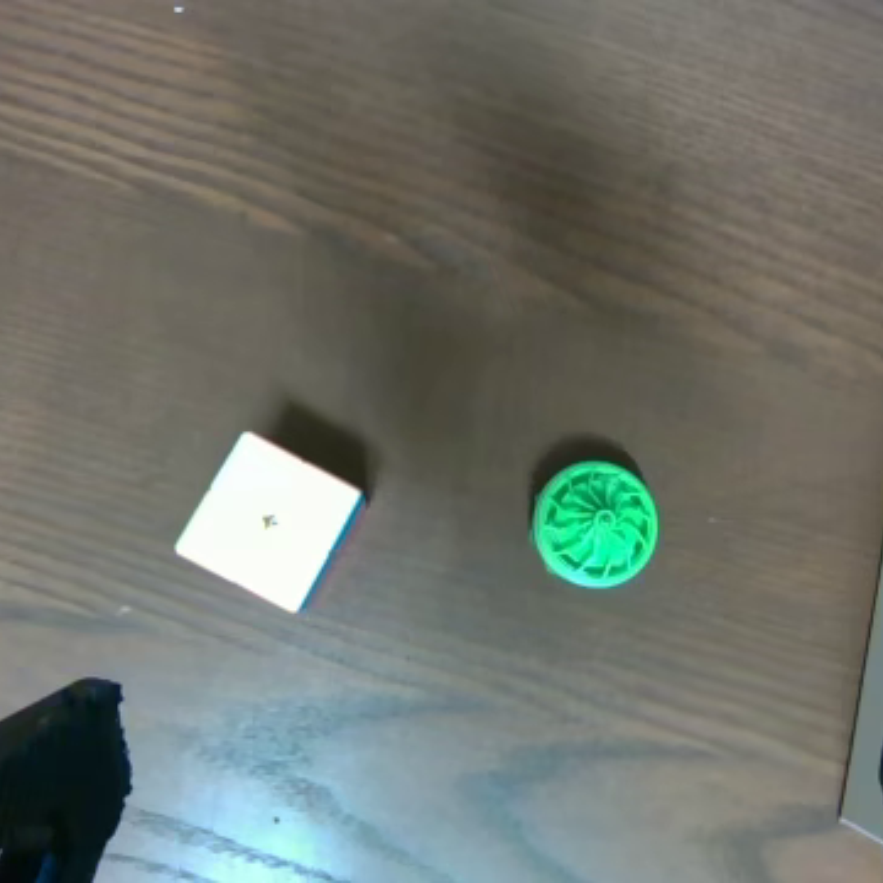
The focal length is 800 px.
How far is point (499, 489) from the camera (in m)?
0.352
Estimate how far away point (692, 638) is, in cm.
35.1
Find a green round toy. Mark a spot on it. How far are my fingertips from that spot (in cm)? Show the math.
Where the fingertips would meet: pixel (484, 723), depth ≈ 9.5 cm
Green round toy: pixel (594, 516), depth ≈ 32.7 cm
Forward = object depth - fingertip depth = 32.7 - 9.5 = 23.2 cm
Right of the fingertips ≈ 4.3 cm
Down from the fingertips ≈ -0.3 cm
Total distance = √(forward² + right² + down²) = √(23.2² + 4.3² + (-0.3)²) = 23.6 cm
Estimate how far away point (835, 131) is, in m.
0.403
